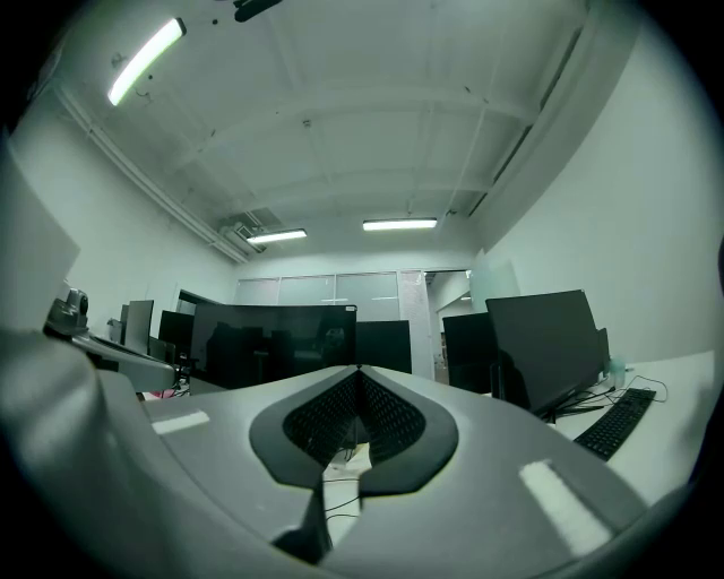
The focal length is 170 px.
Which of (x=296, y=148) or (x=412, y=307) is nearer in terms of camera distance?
(x=296, y=148)

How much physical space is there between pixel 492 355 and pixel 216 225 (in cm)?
470.0

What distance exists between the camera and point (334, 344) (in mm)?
404

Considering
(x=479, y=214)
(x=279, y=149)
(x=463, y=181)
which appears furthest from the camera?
(x=479, y=214)

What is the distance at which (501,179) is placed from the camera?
2.007m

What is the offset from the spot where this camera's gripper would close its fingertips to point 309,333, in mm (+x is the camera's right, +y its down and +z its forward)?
(-134, 73, 311)

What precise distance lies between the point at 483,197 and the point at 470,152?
1.575 metres

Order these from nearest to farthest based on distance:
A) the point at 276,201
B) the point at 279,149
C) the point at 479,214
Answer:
the point at 279,149 → the point at 276,201 → the point at 479,214

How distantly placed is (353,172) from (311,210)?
1.242 m

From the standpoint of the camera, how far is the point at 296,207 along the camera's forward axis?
123.81 inches

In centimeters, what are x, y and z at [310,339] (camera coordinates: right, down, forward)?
(-13.6, 14.2, 41.1)

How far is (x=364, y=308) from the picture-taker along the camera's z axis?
9.683 ft

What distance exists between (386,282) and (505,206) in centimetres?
238.6

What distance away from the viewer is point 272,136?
1723mm

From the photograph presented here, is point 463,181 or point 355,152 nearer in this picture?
point 355,152

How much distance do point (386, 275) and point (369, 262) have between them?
1.320ft

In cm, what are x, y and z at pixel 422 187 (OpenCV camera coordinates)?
(92.5, -154.1, 242.8)

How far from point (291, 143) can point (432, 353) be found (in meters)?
3.878

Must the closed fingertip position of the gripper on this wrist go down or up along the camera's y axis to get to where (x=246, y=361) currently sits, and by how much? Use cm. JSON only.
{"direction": "down", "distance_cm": 16.7}

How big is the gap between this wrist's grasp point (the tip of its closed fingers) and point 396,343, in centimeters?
68.9

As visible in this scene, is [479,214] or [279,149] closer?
[279,149]

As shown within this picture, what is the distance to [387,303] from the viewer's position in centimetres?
293.6

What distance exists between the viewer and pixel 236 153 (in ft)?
6.030

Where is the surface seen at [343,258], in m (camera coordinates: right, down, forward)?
(-0.408, -0.499, 3.281)

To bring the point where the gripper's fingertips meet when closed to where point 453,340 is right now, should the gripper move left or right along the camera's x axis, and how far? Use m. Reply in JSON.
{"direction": "right", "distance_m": 0.404}

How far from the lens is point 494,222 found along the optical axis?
7.999 ft

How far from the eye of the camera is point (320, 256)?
10.988ft
